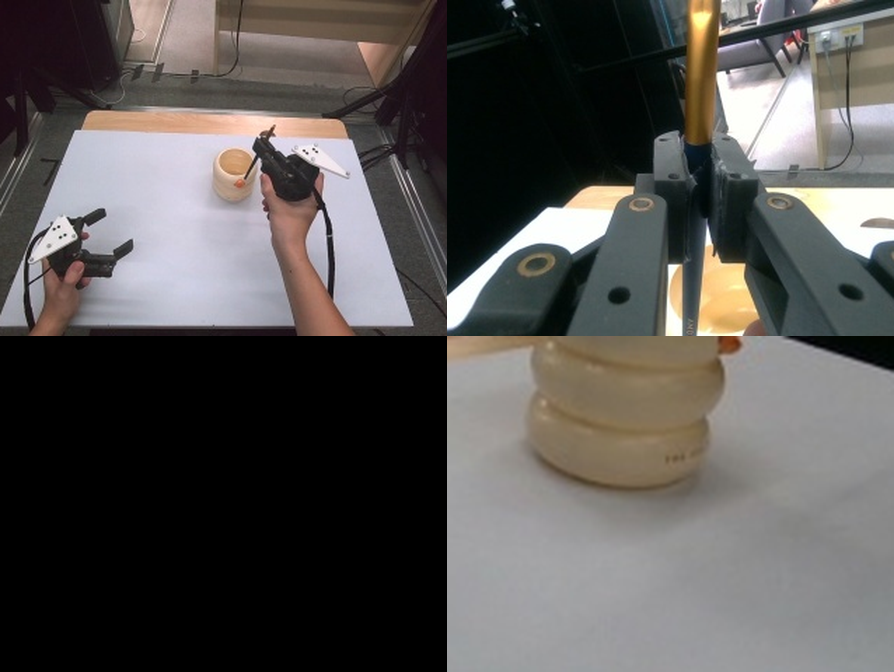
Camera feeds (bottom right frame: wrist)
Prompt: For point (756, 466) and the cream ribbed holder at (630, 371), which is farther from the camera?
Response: point (756, 466)

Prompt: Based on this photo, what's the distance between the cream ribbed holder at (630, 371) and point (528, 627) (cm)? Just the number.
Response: 13.8

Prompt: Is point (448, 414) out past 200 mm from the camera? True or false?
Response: True

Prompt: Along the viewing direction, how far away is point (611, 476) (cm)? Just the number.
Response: 34.5

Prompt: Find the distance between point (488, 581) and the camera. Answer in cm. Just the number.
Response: 26.5

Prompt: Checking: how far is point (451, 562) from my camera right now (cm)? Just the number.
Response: 27.0

